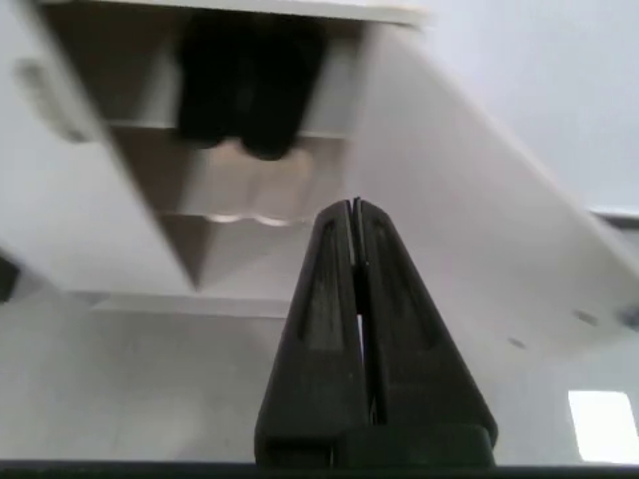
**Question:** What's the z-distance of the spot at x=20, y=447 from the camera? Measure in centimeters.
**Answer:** The camera is 90.6 centimeters from the spot at x=20, y=447.

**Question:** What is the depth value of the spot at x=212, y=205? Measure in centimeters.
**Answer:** Roughly 74.4 centimeters.

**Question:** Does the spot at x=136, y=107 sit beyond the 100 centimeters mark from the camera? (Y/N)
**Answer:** N

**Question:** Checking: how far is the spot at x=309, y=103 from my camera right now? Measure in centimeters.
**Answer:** Its depth is about 55.5 centimeters.

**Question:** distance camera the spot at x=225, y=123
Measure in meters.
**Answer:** 0.521 meters.

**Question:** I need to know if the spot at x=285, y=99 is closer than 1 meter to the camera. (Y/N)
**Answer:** Y

